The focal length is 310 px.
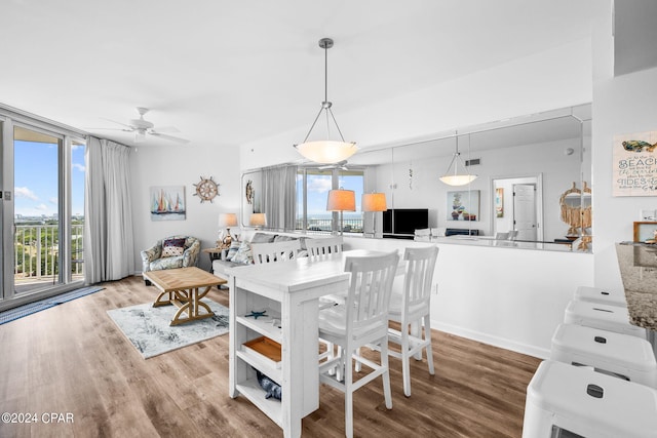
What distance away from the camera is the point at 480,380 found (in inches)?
89.4

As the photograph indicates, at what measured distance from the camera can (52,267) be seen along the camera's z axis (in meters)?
4.91

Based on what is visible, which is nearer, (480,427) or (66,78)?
(480,427)

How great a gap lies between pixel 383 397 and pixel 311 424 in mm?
539

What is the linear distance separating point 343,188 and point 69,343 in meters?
3.42

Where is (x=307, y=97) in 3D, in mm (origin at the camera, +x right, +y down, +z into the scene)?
(-253, -1455, 3689)

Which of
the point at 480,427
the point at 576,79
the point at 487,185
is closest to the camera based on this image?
the point at 480,427

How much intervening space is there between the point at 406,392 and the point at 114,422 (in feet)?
5.95

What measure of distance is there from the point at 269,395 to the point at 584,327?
170cm

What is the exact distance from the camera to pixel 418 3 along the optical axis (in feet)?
6.64

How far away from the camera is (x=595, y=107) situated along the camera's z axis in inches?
89.7

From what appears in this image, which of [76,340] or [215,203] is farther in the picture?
[215,203]

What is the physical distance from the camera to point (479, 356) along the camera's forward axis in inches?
104

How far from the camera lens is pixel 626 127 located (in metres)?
2.16

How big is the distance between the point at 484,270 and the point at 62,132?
6.25 meters

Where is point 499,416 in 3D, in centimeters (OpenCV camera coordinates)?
(103, 120, 186)

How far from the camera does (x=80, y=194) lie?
209 inches

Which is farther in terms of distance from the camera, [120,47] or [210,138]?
[210,138]

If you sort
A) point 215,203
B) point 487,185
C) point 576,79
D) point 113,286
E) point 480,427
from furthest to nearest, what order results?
point 215,203, point 113,286, point 487,185, point 576,79, point 480,427

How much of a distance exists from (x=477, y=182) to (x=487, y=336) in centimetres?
147

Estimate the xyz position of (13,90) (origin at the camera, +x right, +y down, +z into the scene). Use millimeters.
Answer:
(-3485, -1421, 3402)

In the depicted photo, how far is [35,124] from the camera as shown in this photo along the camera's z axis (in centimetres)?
441

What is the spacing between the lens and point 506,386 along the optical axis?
218 cm
